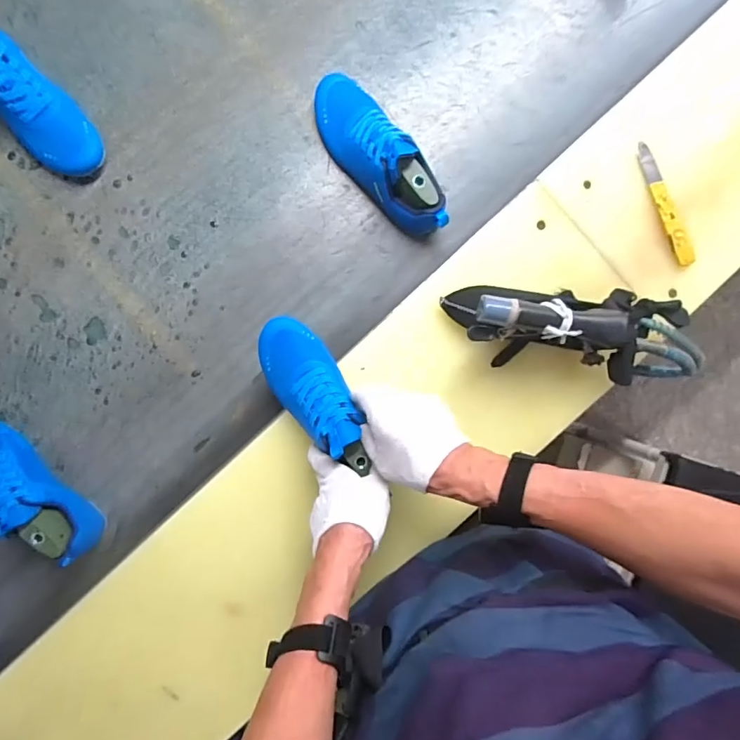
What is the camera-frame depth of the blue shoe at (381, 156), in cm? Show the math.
Edge pixels: (315, 88), (445, 225)
Real size parallel to the image plane ≈ 25.1 cm
Apparent size = √((445 - 315)² + (225 - 88)²) = 189 px
Focal length ≈ 470 px
Depth = focal length · real size / apparent size = 470 · 25.1 / 189 = 62.4 cm
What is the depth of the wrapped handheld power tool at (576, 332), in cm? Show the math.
Edge pixels: (444, 310), (689, 317)
Real size parallel to the image plane ≈ 29.7 cm
Apparent size = √((689 - 444)² + (317 - 310)²) = 245 px
Depth = focal length · real size / apparent size = 470 · 29.7 / 245 = 57.0 cm
